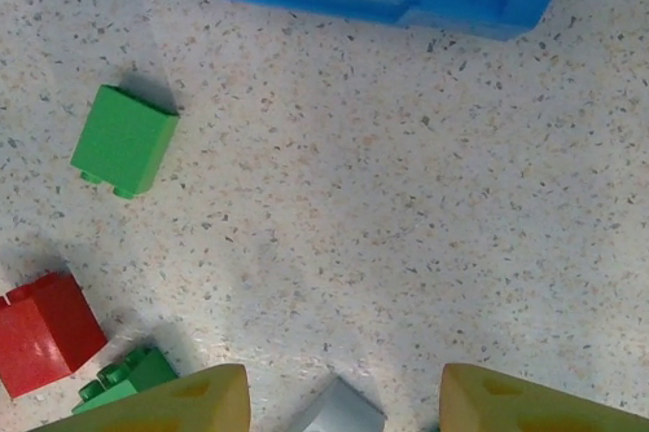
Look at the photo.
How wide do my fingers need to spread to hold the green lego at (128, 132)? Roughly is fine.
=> ~3 centimetres.
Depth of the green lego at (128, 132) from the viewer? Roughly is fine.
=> ~21 centimetres.
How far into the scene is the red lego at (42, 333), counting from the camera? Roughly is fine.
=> ~21 centimetres.
